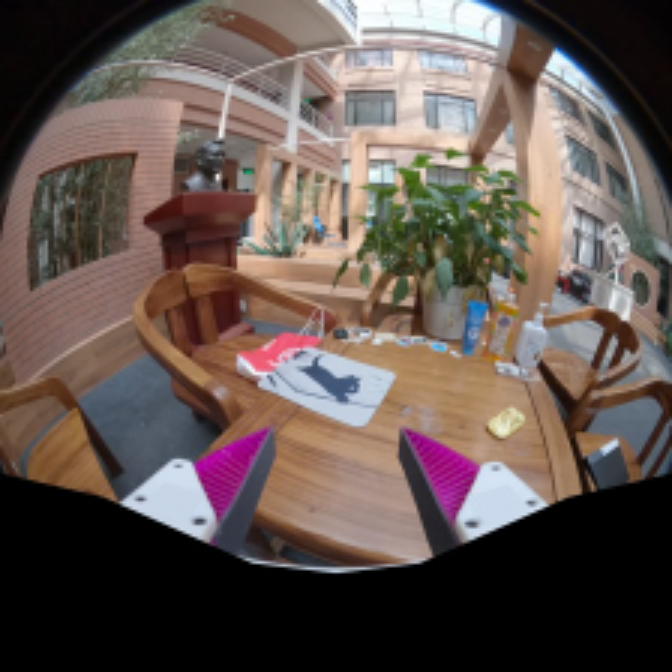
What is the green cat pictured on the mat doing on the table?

The cat picture is dark, not green.

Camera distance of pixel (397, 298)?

Its depth is about 1.11 m.

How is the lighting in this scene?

The scene is lit by soft, even daylight.

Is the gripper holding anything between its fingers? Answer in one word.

No

